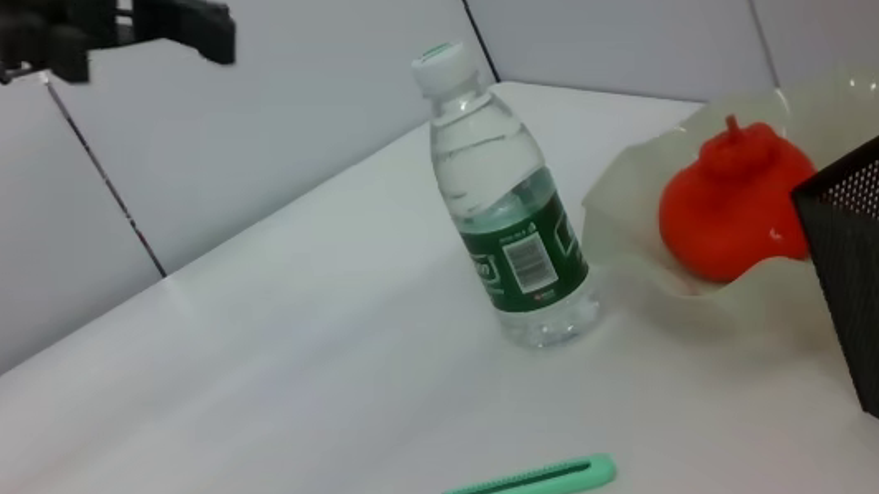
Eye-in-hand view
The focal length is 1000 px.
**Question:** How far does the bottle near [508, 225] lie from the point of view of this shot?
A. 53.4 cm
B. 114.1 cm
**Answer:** A.

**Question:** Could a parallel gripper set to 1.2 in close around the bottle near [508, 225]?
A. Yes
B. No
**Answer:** B.

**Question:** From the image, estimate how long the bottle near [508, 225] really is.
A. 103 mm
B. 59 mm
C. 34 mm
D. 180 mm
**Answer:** D.

